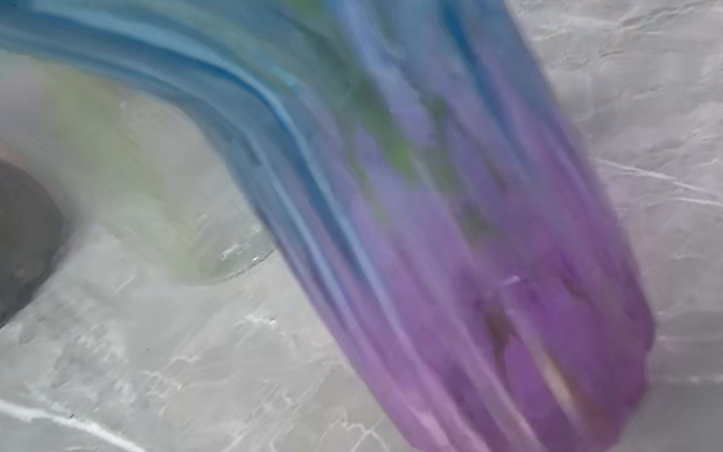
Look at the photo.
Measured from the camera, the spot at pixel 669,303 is 9 in away.
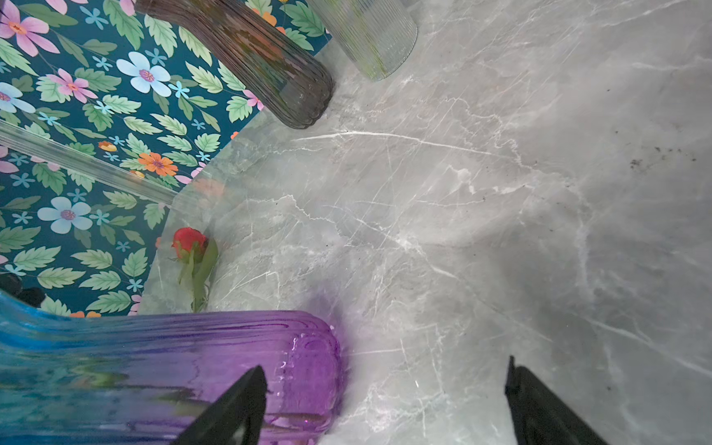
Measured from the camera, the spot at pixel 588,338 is 5 in away.
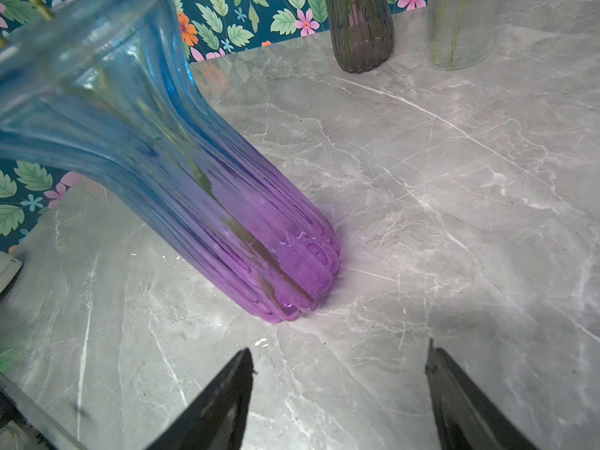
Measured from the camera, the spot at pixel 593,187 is 7 in away.
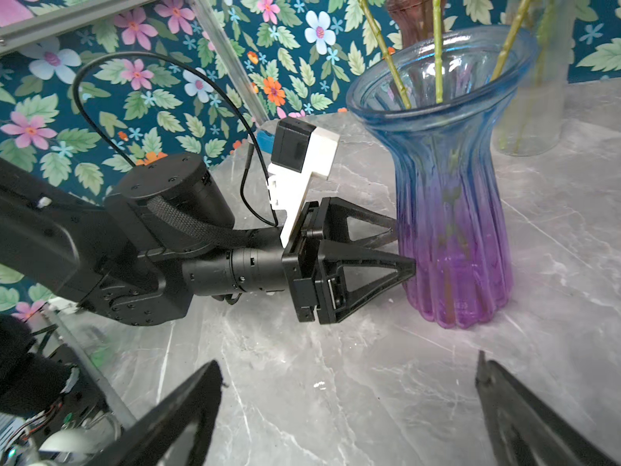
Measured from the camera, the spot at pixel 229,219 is 9 in away.
